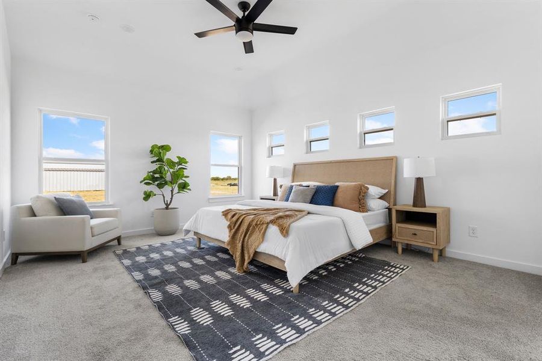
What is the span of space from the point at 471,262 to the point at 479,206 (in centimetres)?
69

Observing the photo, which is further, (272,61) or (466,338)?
(272,61)

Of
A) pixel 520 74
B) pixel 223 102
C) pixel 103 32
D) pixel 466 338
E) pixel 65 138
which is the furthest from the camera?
pixel 223 102

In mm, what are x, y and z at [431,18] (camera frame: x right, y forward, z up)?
(1899, 3047, 1920)

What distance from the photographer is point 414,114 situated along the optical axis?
12.3ft

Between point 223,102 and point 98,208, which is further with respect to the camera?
point 223,102

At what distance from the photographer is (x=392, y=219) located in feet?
11.5

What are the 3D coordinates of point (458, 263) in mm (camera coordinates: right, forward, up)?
(2262, 3105, -998)

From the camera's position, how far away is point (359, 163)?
14.2 ft

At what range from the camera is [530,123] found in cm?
280

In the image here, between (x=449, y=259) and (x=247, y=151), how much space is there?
461 cm

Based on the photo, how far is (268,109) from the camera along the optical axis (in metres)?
6.03

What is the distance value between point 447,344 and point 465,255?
6.95 ft

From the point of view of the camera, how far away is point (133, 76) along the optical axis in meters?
4.54

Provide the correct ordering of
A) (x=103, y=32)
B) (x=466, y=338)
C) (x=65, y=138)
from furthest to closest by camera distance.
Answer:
(x=65, y=138) > (x=103, y=32) > (x=466, y=338)

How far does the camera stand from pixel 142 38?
362cm

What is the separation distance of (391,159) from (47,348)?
4.21m

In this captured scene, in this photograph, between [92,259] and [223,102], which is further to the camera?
[223,102]

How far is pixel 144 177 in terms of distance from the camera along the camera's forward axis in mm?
4812

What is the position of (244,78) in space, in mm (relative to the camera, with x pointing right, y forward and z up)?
(-522, 5133, 2034)

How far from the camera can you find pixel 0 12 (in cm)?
274

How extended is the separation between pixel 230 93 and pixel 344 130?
263 centimetres

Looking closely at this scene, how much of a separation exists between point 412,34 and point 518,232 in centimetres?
268
